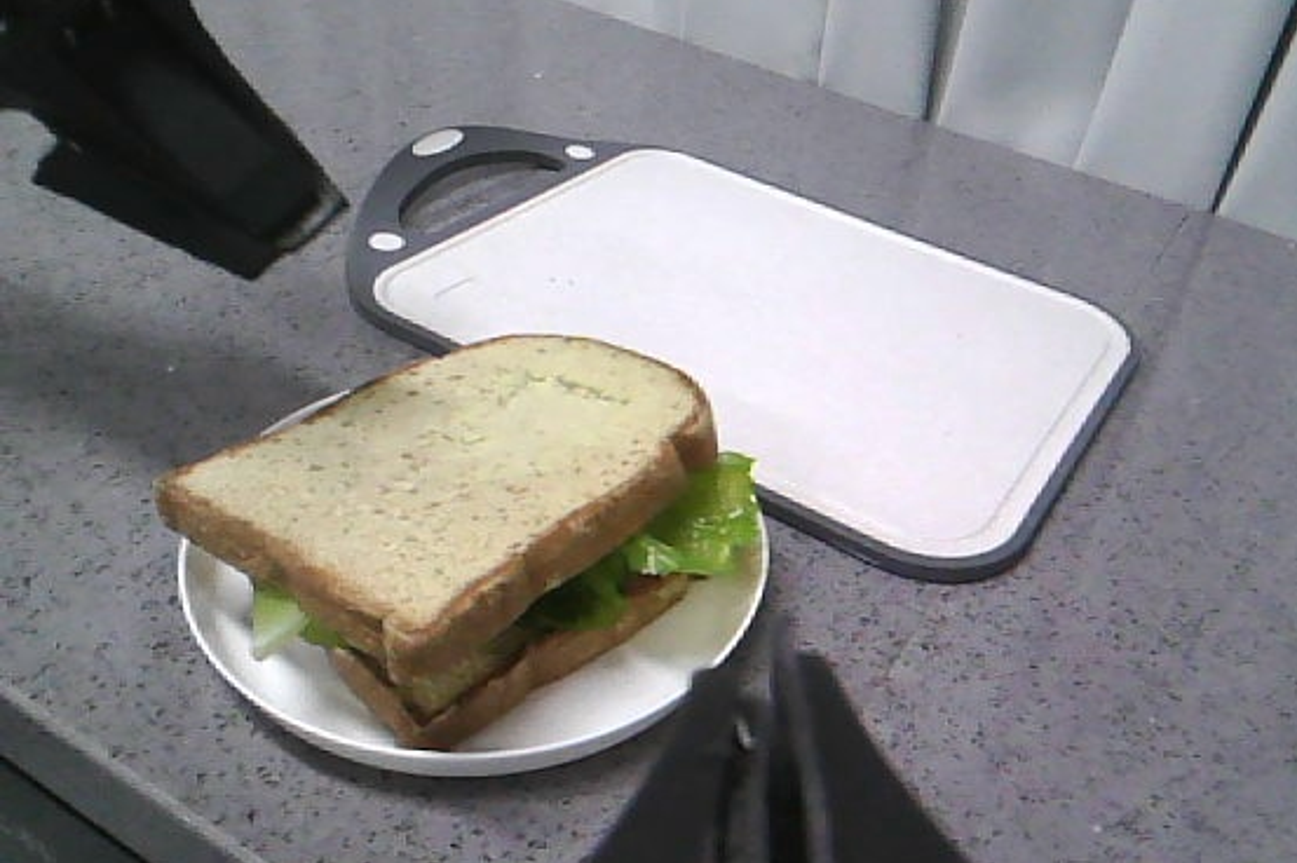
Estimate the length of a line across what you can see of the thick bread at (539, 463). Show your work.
True size ≈ 13.7 cm
Edges: (274, 583), (702, 391)
Size in the image = √((702 − 274)² + (583 − 391)²) = 469 px
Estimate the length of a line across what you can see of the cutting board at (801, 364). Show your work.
True size ≈ 35.6 cm
Edges: (364, 199), (1071, 467)
Size in the image = √((1071 − 364)² + (467 − 199)²) = 756 px
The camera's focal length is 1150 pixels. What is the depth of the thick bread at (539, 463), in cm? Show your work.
Distance = focal length × true size ÷ size in the image = 1150 × 13.7 ÷ 469 = 33.6 cm
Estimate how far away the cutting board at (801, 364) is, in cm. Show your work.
Distance = focal length × true size ÷ size in the image = 1150 × 35.6 ÷ 756 = 54.2 cm
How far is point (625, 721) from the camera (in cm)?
32.2
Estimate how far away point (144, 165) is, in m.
0.330
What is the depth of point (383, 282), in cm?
51.8
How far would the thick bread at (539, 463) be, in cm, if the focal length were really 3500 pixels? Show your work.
Distance = focal length × true size ÷ size in the image = 3500 × 13.7 ÷ 469 = 102.2 cm
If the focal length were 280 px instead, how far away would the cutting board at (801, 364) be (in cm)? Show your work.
Distance = focal length × true size ÷ size in the image = 280 × 35.6 ÷ 756 = 13.2 cm
